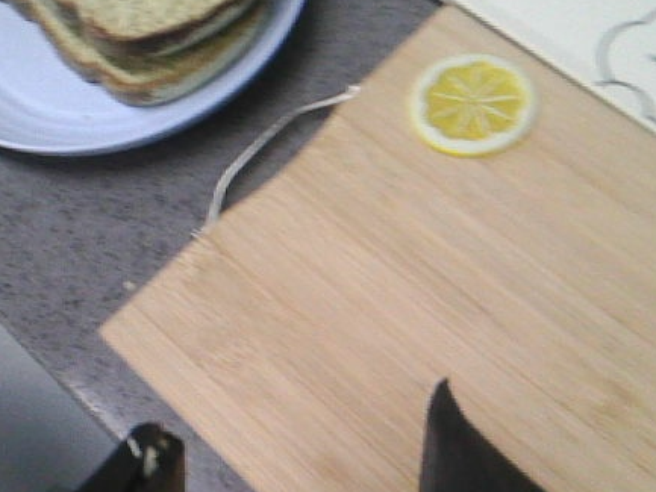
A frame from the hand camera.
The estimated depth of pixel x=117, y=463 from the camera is 95 millimetres.
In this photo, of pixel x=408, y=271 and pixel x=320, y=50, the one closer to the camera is pixel x=408, y=271.
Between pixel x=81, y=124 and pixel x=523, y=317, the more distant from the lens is pixel x=81, y=124.
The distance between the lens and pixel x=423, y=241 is 339 millimetres.
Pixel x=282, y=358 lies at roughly 320 millimetres from the camera.
